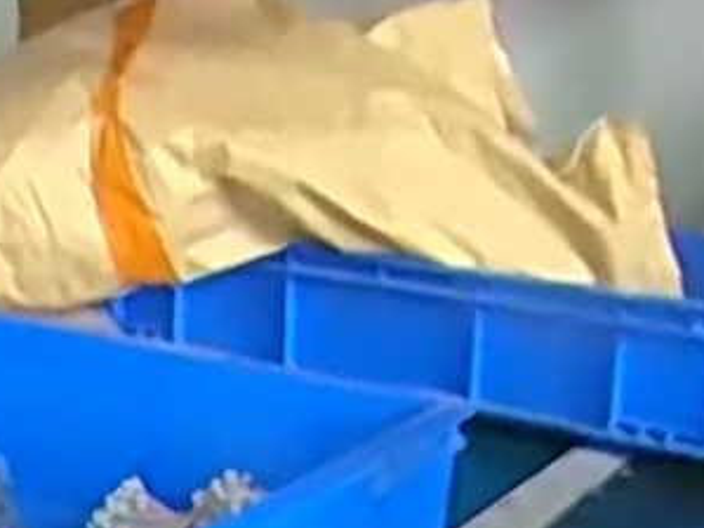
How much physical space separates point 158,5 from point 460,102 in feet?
0.943

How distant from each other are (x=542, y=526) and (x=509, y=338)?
223 millimetres

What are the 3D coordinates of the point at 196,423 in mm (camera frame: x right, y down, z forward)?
(-98, 101, 1056)

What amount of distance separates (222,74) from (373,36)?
0.537 feet

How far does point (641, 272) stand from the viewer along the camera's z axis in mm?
1429

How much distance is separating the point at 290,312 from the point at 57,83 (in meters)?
0.282

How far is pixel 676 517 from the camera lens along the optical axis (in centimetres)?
130.3

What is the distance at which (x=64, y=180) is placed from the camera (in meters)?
1.308

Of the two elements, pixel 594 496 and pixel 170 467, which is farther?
pixel 594 496

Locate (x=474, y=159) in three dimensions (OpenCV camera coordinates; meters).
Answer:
(0.098, -0.084, 1.389)

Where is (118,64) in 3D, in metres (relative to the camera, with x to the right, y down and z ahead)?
(-0.194, -0.166, 1.395)

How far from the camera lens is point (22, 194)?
51.66 inches

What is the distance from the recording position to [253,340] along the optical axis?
148.1 cm

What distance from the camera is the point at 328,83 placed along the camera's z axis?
4.668 ft

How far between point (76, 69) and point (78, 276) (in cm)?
16.9

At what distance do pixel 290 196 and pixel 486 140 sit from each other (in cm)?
17.0

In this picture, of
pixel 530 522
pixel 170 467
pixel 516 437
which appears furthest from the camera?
pixel 516 437

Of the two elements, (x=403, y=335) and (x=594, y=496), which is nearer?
(x=594, y=496)

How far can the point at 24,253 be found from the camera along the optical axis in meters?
1.343

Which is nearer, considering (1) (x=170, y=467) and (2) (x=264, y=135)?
(1) (x=170, y=467)

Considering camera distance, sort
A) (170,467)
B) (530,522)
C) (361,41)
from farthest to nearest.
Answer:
1. (361,41)
2. (530,522)
3. (170,467)

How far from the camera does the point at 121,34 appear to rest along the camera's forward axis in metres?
1.426

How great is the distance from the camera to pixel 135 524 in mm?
946
